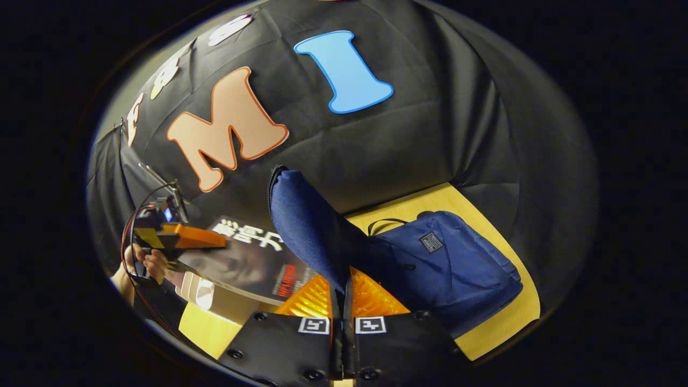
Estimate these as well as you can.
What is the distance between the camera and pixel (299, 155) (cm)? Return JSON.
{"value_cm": 45.9}
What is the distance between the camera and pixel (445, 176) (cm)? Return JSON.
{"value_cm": 51.6}
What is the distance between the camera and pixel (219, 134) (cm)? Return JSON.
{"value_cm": 39.6}
